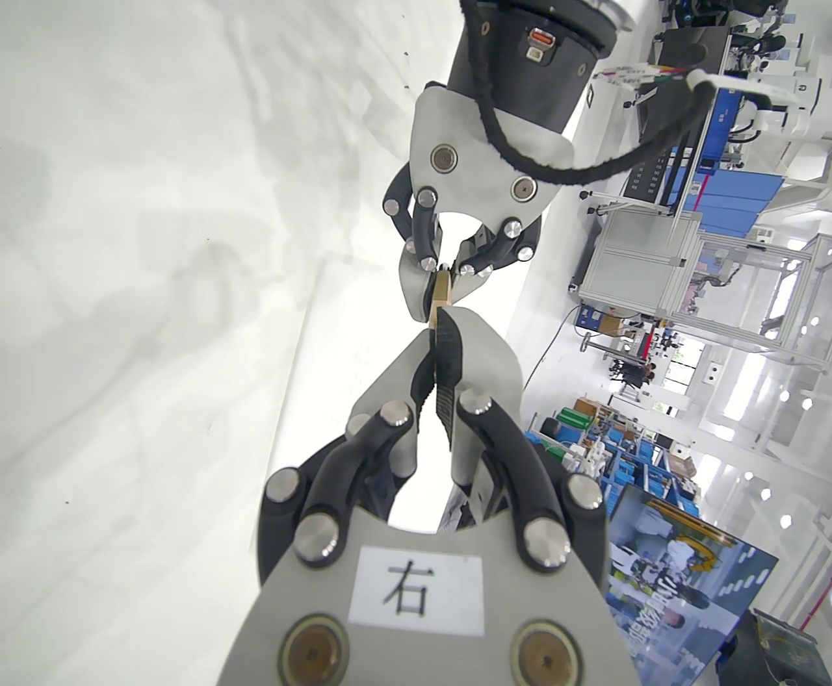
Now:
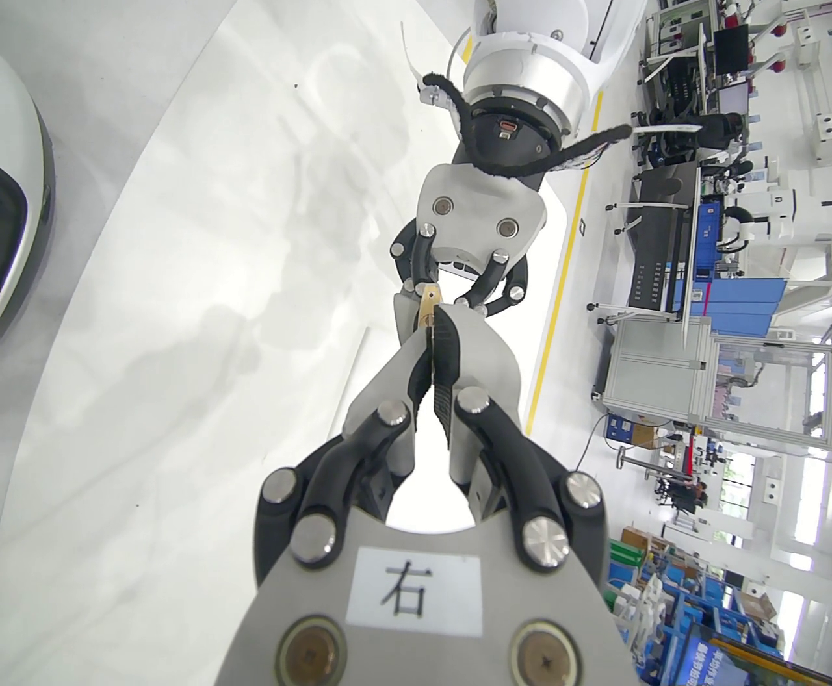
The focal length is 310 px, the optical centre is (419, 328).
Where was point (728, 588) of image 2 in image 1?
[657, 448]
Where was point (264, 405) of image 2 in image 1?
[204, 375]
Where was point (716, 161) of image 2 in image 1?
[745, 29]
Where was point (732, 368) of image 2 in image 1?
[709, 266]
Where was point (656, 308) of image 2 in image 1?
[651, 199]
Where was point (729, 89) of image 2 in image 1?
out of view
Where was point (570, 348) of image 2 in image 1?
[556, 239]
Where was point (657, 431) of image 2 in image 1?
[623, 321]
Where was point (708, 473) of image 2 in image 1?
[659, 356]
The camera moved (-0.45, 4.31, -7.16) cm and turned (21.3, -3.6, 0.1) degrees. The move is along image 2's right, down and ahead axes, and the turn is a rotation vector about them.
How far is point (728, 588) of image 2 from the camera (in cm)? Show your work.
Same point in image 1: (657, 448)
Lens distortion: too large to triangulate
Depth ≈ 377.4 cm
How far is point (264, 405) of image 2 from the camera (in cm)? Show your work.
Same point in image 1: (204, 375)
Lens distortion: too large to triangulate
Depth ≈ 26.8 cm
